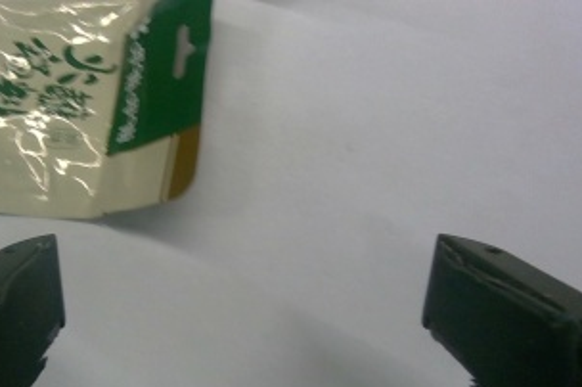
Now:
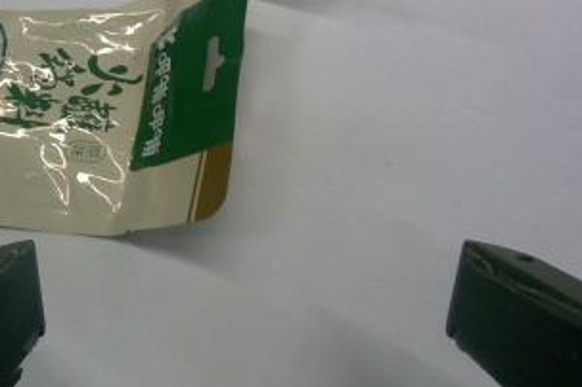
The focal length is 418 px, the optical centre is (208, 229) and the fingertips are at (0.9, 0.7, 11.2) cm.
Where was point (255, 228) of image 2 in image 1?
[224, 208]
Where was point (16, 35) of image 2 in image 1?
out of view
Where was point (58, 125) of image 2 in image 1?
[35, 113]
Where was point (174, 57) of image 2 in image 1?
[148, 48]
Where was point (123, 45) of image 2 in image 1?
[98, 35]
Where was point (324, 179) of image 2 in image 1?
[289, 163]
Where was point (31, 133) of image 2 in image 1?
[8, 120]
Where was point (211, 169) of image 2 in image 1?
[181, 152]
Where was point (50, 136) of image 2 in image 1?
[27, 124]
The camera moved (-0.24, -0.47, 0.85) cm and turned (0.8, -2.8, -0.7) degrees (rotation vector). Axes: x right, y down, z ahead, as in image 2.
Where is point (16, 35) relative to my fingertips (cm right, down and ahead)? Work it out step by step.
Match in image 1: out of view, so can't triangulate
Estimated depth ≈ 18.8 cm
Right of the camera = (x − centre x) × depth / focal length = (16 − 208) × 18.8 / 418 = -8.6 cm
Down from the camera = (y − centre y) × depth / focal length = (35 − 229) × 18.8 / 418 = -8.7 cm
Offset = (right, down, depth) − fingertips = (-8.6, -8.7, 18.8) − (0.9, 0.7, 11.2) = (-9.5, -9.4, 7.6) cm
Between the fingers? no
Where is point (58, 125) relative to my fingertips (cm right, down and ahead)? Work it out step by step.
Match in image 1: (35, 113)
Lens distortion: small
Corrected for the turn = (35, 113) rotated by (-0.8, 2.8, 0.7) degrees = (60, 119)
Disparity in y = 119 − 125 = -6 px, too small to triangulate
Estimated depth ≈ 17.0 cm
Right of the camera = (x − centre x) × depth / focal length = (58 − 208) × 17.0 / 418 = -6.1 cm
Down from the camera = (y − centre y) × depth / focal length = (125 − 229) × 17.0 / 418 = -4.2 cm
Offset = (right, down, depth) − fingertips = (-6.1, -4.2, 17.0) − (0.9, 0.7, 11.2) = (-7.0, -4.9, 5.8) cm
Between the fingers? no
